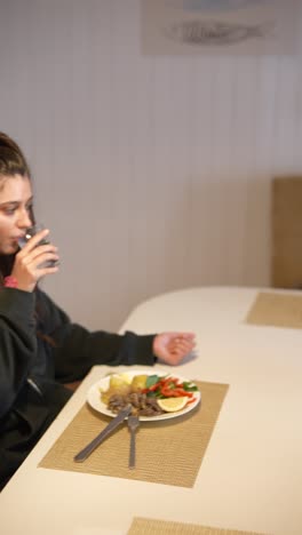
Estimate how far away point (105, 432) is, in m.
2.571
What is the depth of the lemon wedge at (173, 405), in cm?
270.1
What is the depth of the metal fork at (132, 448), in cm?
261.0
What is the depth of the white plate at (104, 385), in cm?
275.0
